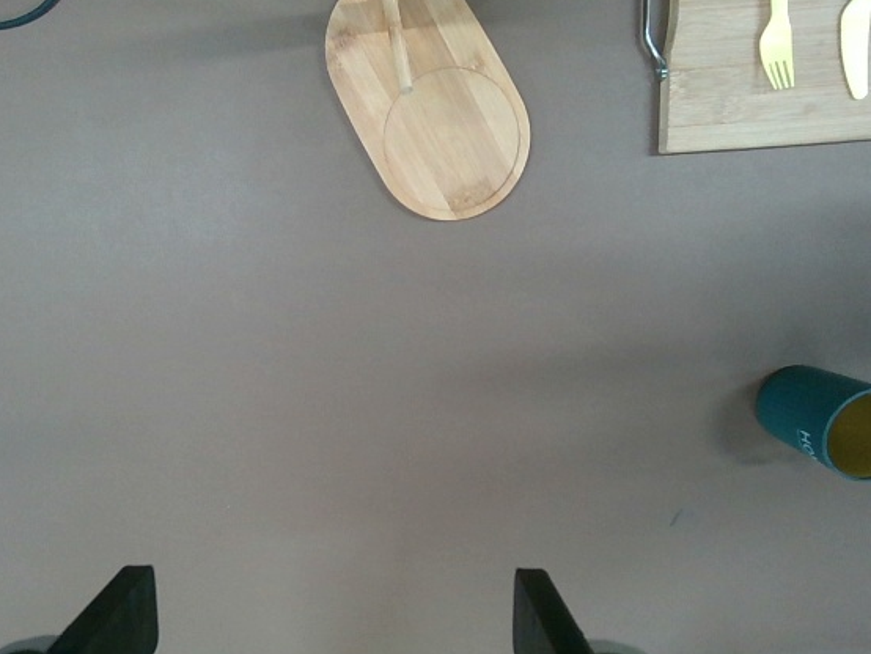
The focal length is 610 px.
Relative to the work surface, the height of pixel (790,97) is 17 millimeters.
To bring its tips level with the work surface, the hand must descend 431 millimeters.
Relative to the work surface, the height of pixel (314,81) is 0 millimeters.
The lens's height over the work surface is 576 millimeters.
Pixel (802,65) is 17 millimeters above the work surface.
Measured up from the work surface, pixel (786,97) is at 17 millimeters.
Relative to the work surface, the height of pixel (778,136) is 16 millimeters.
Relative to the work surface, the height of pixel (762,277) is 0 millimeters.
